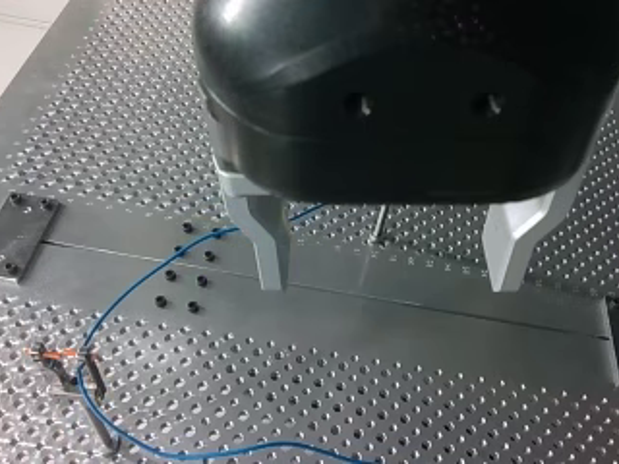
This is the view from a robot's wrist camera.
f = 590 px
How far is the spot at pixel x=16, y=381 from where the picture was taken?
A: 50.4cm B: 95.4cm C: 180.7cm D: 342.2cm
A
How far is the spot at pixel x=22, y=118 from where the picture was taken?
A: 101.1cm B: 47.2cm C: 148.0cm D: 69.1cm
D
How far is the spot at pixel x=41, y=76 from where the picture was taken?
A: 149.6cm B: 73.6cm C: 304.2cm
B
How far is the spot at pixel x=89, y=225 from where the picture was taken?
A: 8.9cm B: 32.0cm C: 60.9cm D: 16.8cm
C
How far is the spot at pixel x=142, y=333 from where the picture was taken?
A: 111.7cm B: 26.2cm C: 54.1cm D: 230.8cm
C
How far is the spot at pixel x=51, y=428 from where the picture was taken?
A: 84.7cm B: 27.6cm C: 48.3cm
C
